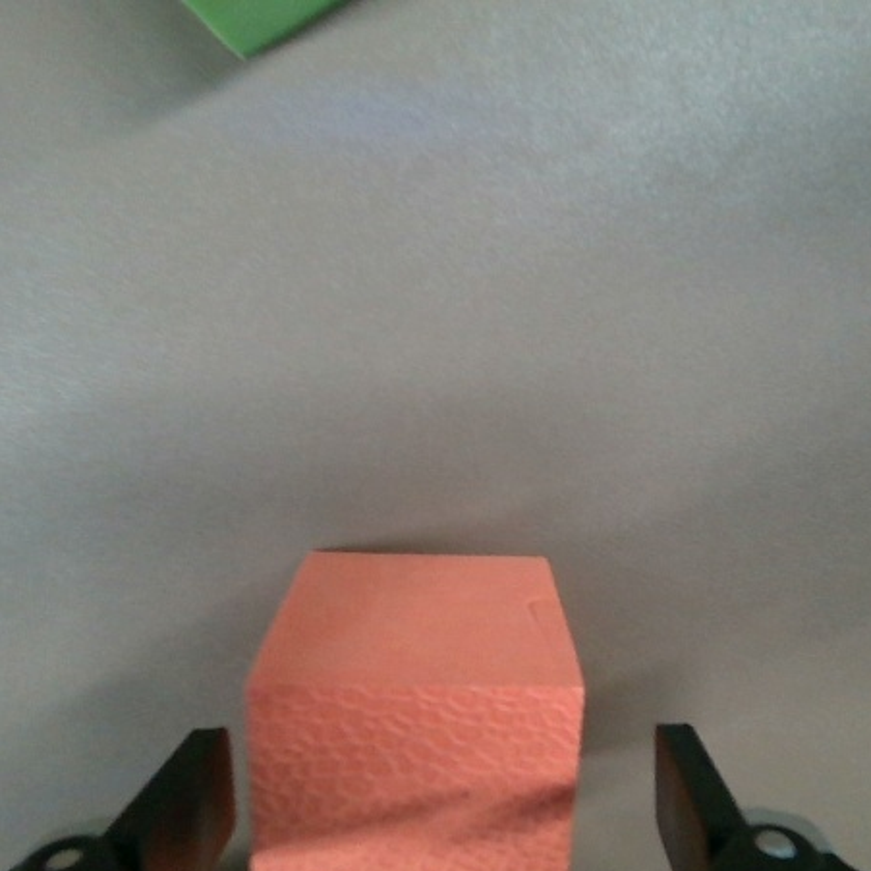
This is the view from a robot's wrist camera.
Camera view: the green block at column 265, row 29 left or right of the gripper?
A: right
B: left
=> B
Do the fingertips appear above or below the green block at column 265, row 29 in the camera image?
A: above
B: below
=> B
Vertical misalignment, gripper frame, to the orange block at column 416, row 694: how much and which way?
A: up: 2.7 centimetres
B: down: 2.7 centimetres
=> A
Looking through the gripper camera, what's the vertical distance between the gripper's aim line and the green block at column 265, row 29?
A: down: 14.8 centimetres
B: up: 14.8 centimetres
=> B
